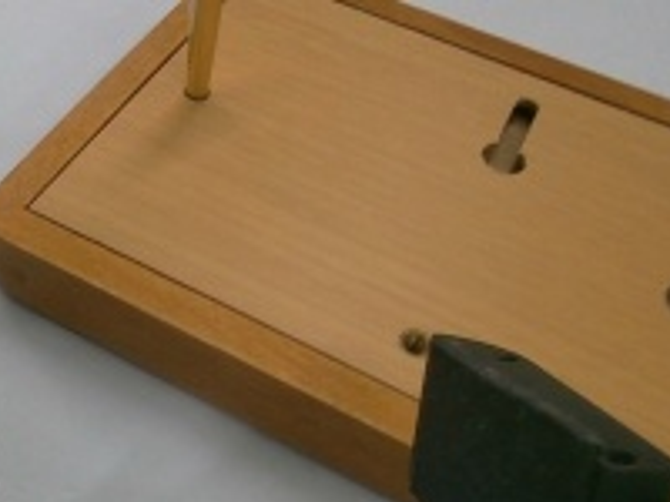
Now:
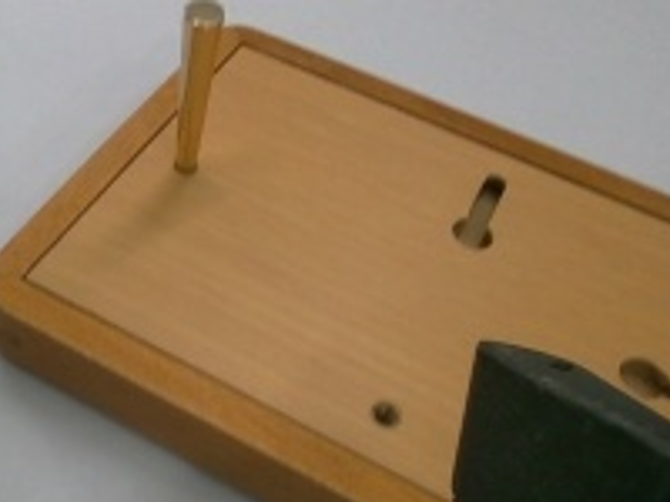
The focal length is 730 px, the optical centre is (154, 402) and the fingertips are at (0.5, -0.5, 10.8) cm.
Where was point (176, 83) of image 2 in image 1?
[185, 10]
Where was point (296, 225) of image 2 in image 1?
[315, 152]
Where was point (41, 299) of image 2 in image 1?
[47, 229]
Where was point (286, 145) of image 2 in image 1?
[302, 71]
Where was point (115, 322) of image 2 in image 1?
[125, 252]
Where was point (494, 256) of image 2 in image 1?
[527, 180]
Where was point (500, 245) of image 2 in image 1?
[534, 170]
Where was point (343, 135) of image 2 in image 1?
[363, 60]
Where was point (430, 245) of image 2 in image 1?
[459, 171]
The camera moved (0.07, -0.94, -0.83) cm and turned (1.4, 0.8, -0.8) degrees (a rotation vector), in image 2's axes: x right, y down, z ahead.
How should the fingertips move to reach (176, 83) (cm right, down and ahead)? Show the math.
Same point in image 1: (185, 10)
Lens distortion: small
Without the rotation = (185, 10) rotated by (-1.4, -0.8, 0.8) degrees = (180, 33)
Disparity in y = 33 - 83 = -50 px
Pixels from centre = 33 - 402 = -369 px
Depth = (focal length * move down - pixels from centre * move ahead) / disparity = (730 * (-0.94) - (-369) * (-0.83)) / (-50) = (-686.2 - 306.27) / (-50) = -992.47 / (-50) = 19.8 cm
Right of the camera = (x - centre x) * depth / focal length = (176 - 154) * 19.8 / 730 = 0.6 cm
Down from the camera = (y - centre y) * depth / focal length = (83 - 402) * 19.8 / 730 = -8.7 cm
From the fingertips = (right, down, depth) - fingertips = (0.6, -8.7, 19.8) - (0.5, -0.5, 10.8) = (0.1, -8.2, 9.0) cm
Would closing now pinch that exact spot? no
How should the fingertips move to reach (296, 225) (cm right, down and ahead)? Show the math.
Same point in image 1: (315, 152)
Lens distortion: small
Without the rotation = (315, 152) rotated by (-1.4, -0.8, 0.8) degrees = (306, 175)
Disparity in y = 175 - 225 = -50 px
Pixels from centre = 175 - 402 = -227 px
Depth = (focal length * move down - pixels from centre * move ahead) / disparity = (730 * (-0.94) - (-227) * (-0.83)) / (-50) = (-686.2 - 188.41) / (-50) = -874.61 / (-50) = 17.5 cm
Right of the camera = (x - centre x) * depth / focal length = (296 - 154) * 17.5 / 730 = 3.4 cm
Down from the camera = (y - centre y) * depth / focal length = (225 - 402) * 17.5 / 730 = -4.2 cm
From the fingertips = (right, down, depth) - fingertips = (3.4, -4.2, 17.5) - (0.5, -0.5, 10.8) = (2.9, -3.7, 6.7) cm
Would closing now pinch that exact spot? no
